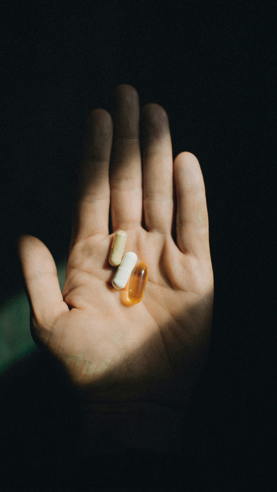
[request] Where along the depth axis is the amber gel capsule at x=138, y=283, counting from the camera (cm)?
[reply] The amber gel capsule at x=138, y=283 sits about 18.4 centimetres away.
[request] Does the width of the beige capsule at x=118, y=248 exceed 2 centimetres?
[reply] no
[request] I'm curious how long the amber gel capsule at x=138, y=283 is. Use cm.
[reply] I'd put the amber gel capsule at x=138, y=283 at 2.3 centimetres.
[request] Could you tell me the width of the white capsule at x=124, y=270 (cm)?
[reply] It's about 0.8 centimetres across.
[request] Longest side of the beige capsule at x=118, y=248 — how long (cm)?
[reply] Best guess, 2.1 centimetres.
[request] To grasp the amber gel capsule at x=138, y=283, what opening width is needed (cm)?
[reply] Approximately 0.9 centimetres.
